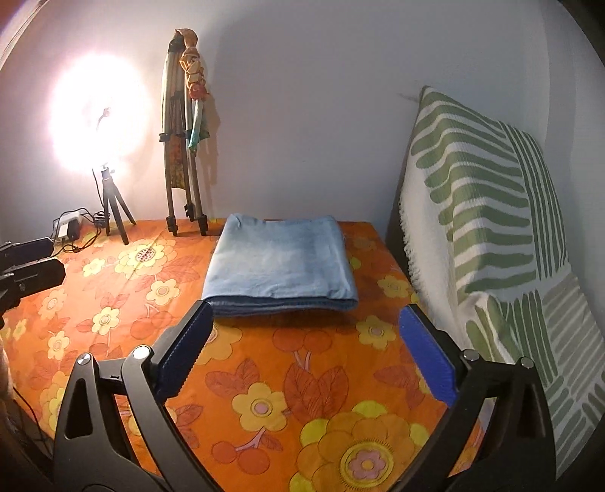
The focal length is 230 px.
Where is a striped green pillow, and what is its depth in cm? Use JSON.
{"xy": [483, 197], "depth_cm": 32.9}
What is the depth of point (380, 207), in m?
0.656
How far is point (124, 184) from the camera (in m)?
0.551
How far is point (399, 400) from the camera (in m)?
0.239
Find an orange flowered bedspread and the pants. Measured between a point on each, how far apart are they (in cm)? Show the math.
Orange flowered bedspread: at (313, 401), depth ≈ 24.5 cm
Pants: at (280, 260), depth ≈ 43.5 cm
Difference across the image ≈ 17.5 cm
Depth difference = 43.5 - 24.5 = 19.0 cm
Straight-line distance = √(difference across the image² + depth difference²) = √(17.5² + 19.0²) = 25.8 cm
